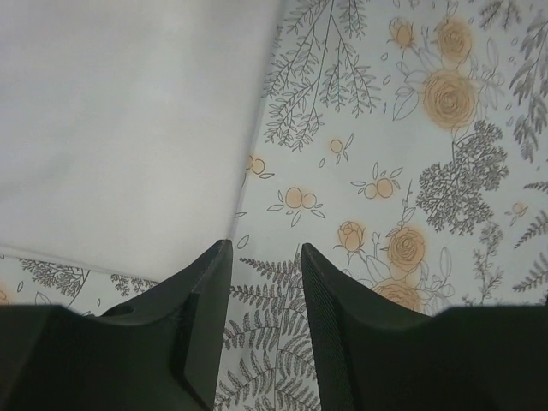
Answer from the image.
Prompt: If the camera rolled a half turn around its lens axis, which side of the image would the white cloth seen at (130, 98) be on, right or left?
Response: Right

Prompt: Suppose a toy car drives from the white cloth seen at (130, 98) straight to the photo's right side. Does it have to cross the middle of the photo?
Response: Yes

